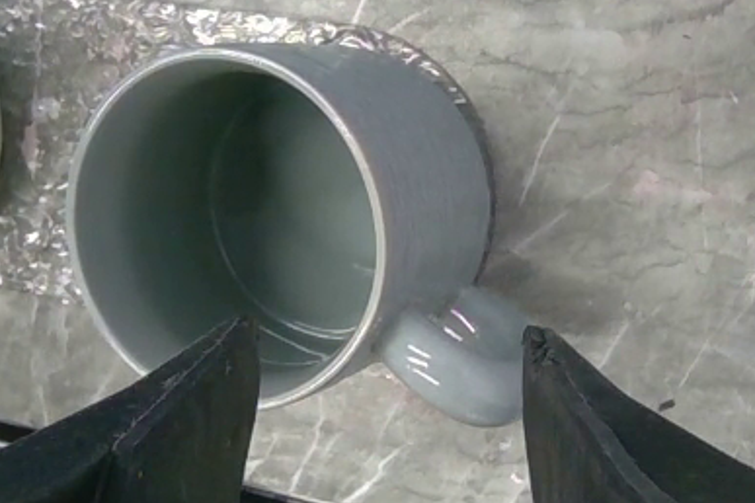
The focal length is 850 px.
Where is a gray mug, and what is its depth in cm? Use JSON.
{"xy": [283, 193], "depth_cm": 28.9}
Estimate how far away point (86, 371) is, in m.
0.334
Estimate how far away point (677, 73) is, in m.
0.258
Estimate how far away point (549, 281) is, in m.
0.277
